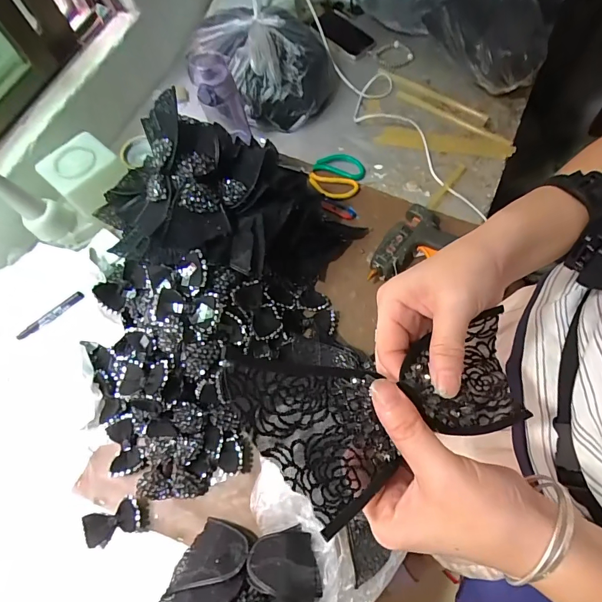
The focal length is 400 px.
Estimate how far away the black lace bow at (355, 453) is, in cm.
24.7
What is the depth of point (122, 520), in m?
0.58
